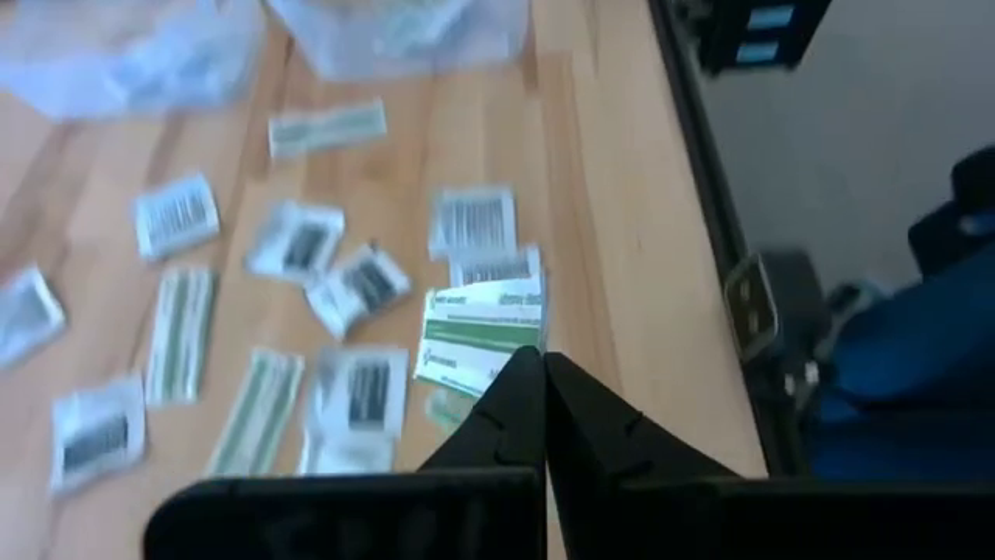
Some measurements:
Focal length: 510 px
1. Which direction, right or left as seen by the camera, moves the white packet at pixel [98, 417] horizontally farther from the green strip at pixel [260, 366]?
left
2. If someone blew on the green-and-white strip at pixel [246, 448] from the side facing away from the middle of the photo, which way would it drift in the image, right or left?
right
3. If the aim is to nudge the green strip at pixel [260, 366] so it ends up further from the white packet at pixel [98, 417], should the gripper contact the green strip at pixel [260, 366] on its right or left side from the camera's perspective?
left
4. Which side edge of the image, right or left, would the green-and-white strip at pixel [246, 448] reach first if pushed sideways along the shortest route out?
left
